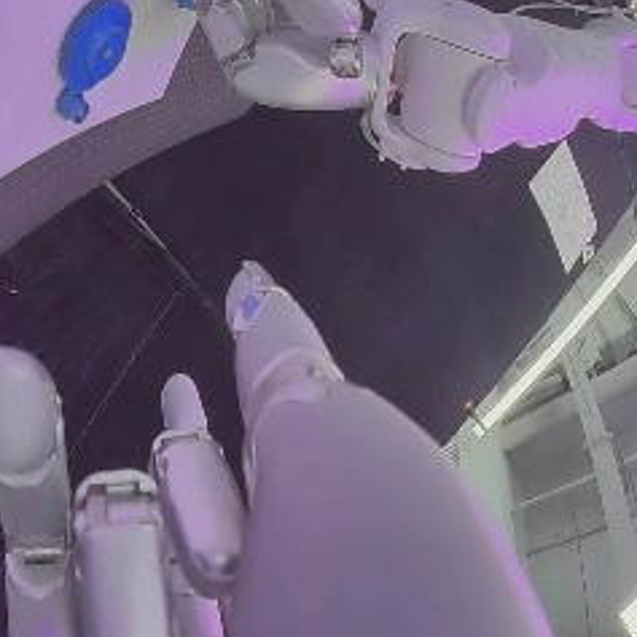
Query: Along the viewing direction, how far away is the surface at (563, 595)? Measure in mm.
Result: about 2008 millimetres
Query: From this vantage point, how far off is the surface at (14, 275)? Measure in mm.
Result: about 604 millimetres
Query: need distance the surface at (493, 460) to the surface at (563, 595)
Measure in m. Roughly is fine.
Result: about 1.01 metres
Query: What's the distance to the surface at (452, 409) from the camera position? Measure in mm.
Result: about 1195 millimetres
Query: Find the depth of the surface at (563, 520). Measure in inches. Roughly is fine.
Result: about 92 inches
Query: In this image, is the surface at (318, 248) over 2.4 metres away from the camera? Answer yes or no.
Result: no
